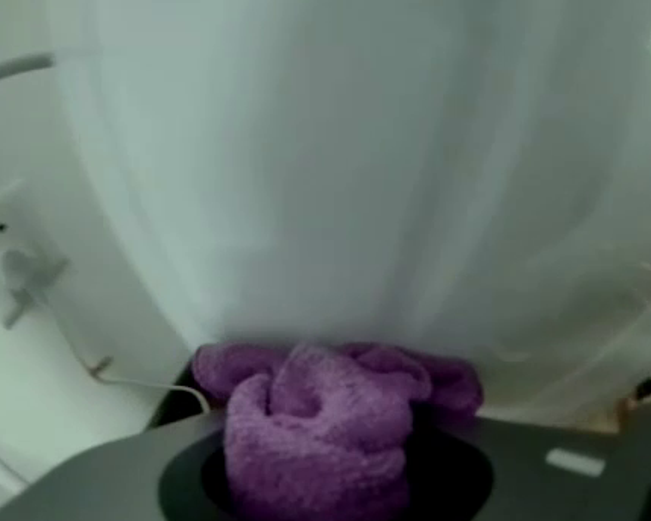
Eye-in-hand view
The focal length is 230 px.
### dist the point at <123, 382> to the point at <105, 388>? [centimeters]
2.7 centimeters

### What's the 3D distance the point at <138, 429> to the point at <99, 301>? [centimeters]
21.7 centimeters

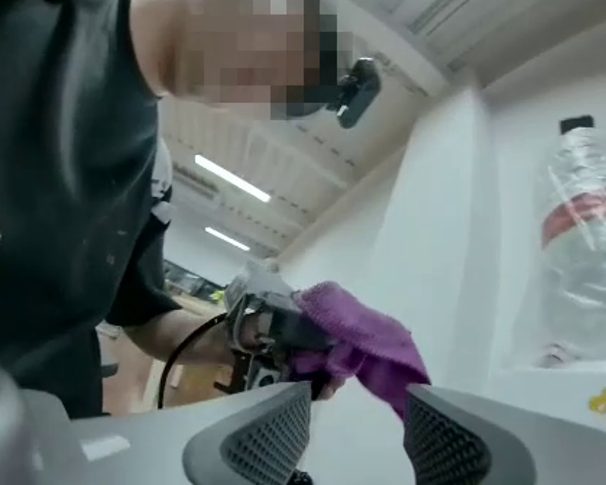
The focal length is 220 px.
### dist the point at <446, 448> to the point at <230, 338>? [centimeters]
22.6 centimeters

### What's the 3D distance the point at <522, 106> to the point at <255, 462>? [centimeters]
173.3 centimeters

